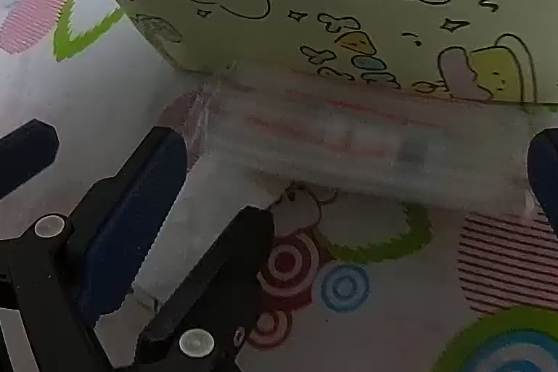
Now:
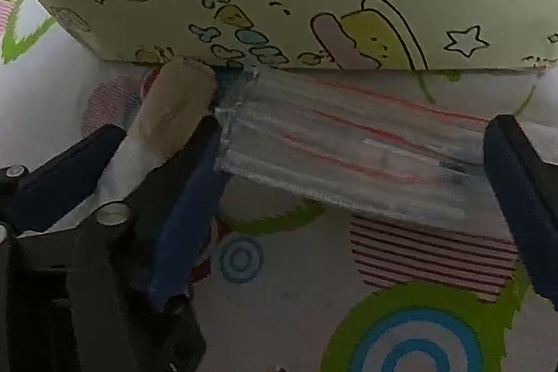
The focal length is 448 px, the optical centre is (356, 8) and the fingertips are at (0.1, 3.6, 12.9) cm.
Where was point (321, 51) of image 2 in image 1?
[438, 81]
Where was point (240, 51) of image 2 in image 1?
[351, 75]
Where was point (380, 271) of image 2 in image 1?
[485, 298]
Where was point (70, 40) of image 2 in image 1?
[144, 45]
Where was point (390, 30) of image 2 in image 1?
[514, 66]
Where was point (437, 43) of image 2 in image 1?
[553, 80]
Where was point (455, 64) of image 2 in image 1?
out of view
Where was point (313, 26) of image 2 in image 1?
[440, 58]
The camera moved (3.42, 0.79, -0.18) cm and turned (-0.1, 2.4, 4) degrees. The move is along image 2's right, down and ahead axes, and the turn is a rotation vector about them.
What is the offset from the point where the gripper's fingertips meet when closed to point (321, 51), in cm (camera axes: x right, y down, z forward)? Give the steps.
Same point in image 1: (438, 81)
Lens distortion: small
With the camera's turn undone = (438, 81) rotated by (0.1, -2.4, -4) degrees = (424, 74)
Shift in x = 424 - 321 = 103 px
Pixels from centre = 424 - 356 = 68 px
Depth = (focal length · move right - pixels from centre · move ahead) / shift = (448 · 3.42 - 68 · (-0.18)) / 103 = (1532.16 - (-12.24)) / 103 = 1544.4 / 103 = 15.0 cm
Right of the camera = (x - centre x) · depth / focal length = (321 - 356) · 15.0 / 448 = -1.2 cm
Down from the camera = (y - centre y) · depth / focal length = (51 - 8) · 15.0 / 448 = 1.4 cm
From the fingertips = (right, down, depth) - fingertips = (-1.2, 1.4, 15.0) - (0.1, 3.6, 12.9) = (-1.3, -2.2, 2.1) cm
Between the fingers? no
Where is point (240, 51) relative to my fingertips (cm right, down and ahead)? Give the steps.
Same point in image 1: (351, 75)
Lens distortion: small
With the camera's turn undone = (351, 75) rotated by (0.1, -2.4, -4) degrees = (337, 75)
Shift in x = 337 - 240 = 97 px
Pixels from centre = 337 - 356 = -19 px
Depth = (focal length · move right - pixels from centre · move ahead) / shift = (448 · 3.42 - (-19) · (-0.18)) / 97 = (1532.16 - 3.42) / 97 = 1528.74 / 97 = 15.8 cm
Right of the camera = (x - centre x) · depth / focal length = (240 - 356) · 15.8 / 448 = -4.1 cm
Down from the camera = (y - centre y) · depth / focal length = (51 - 8) · 15.8 / 448 = 1.5 cm
From the fingertips = (right, down, depth) - fingertips = (-4.1, 1.5, 15.8) - (0.1, 3.6, 12.9) = (-4.2, -2.1, 2.9) cm
Between the fingers? no
